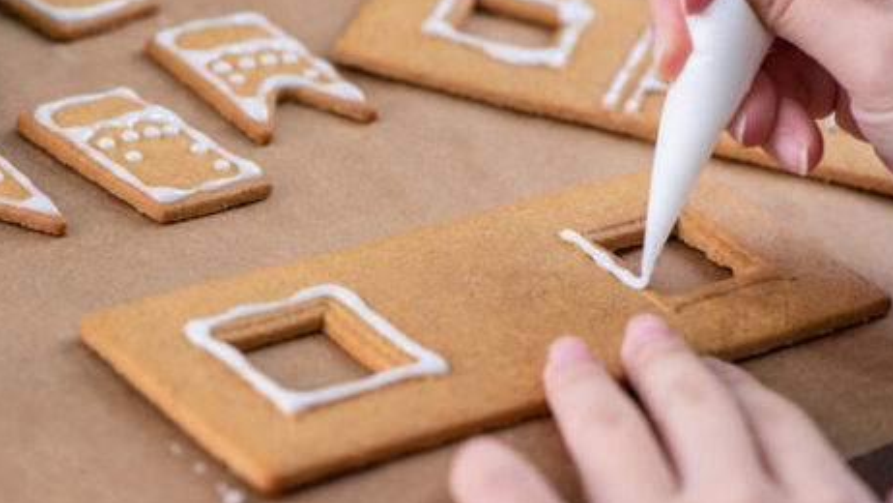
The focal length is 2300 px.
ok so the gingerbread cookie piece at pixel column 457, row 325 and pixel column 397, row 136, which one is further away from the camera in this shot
Pixel column 397, row 136.

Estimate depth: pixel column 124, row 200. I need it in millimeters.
629 millimeters.

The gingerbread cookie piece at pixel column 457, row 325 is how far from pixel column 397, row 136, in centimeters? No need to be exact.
11 centimeters.

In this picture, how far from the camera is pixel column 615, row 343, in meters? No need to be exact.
0.58 meters.

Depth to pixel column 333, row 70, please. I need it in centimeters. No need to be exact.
70 centimeters.

